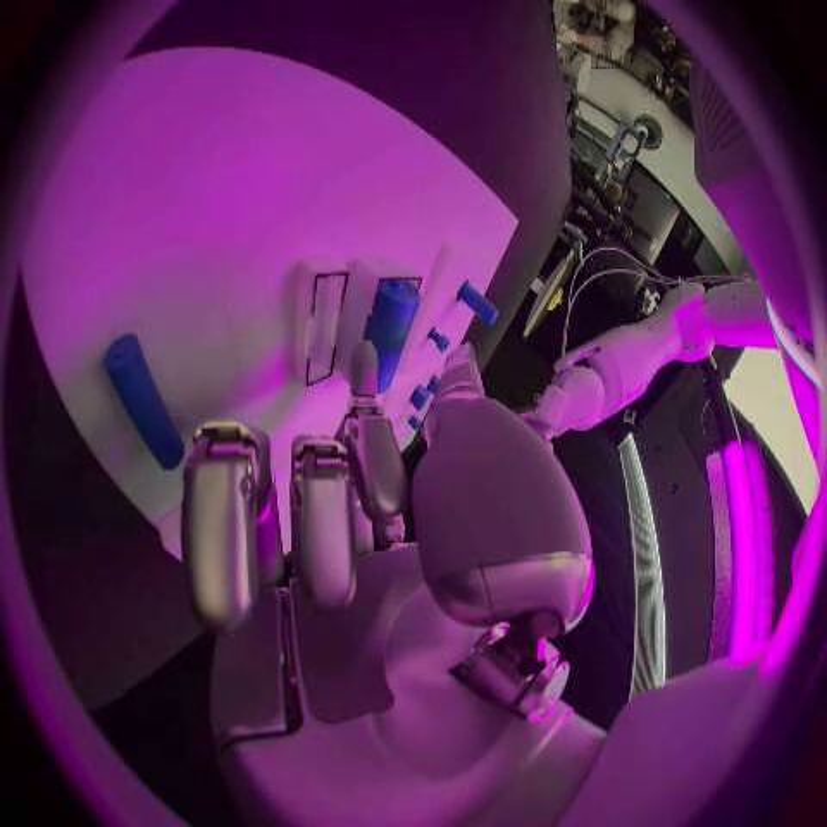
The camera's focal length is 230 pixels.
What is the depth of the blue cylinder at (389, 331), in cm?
13.4
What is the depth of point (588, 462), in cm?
167.5
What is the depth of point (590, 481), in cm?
154.6
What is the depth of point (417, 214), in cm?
12.8
